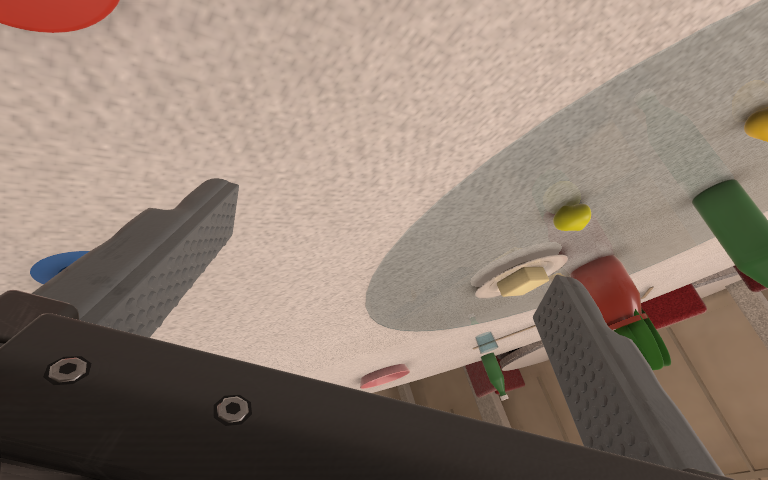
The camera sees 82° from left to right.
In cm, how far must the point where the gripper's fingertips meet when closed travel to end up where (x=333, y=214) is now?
28.5

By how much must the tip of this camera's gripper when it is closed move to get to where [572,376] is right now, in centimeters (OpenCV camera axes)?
(5.1, 3.4, -2.6)

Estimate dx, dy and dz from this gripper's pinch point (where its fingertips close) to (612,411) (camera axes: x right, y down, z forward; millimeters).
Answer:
(51, 36, -47)

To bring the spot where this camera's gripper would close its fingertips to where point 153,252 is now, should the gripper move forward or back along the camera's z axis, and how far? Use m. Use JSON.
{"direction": "back", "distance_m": 0.052}

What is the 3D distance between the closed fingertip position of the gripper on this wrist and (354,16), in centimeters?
16.0

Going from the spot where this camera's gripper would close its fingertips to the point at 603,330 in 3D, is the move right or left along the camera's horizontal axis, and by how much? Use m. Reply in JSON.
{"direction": "right", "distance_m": 0.059}

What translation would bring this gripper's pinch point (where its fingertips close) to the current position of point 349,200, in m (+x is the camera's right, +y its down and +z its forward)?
(-0.036, -0.042, 0.264)

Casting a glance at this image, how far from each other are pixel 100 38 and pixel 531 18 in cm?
24.9

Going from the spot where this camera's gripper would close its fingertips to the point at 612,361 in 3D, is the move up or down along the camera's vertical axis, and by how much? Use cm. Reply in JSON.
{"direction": "down", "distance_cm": 2.7}

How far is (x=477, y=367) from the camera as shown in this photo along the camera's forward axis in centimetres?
298.3

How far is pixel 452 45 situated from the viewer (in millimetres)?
285

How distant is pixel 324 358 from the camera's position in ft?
3.237

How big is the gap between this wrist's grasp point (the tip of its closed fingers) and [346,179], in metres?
0.241

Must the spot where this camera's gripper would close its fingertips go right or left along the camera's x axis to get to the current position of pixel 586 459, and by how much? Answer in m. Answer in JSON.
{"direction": "right", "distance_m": 0.027}

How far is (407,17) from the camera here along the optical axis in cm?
25.6

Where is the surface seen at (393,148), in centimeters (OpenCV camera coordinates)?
(0.8, -7.6, 36.5)

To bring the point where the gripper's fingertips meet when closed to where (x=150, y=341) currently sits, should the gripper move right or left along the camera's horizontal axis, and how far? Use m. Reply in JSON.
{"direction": "left", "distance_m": 0.037}

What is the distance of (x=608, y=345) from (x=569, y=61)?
0.282 m

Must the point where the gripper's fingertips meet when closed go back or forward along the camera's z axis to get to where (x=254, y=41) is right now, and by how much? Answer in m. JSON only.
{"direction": "forward", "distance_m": 0.087}

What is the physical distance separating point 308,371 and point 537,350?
2209 mm
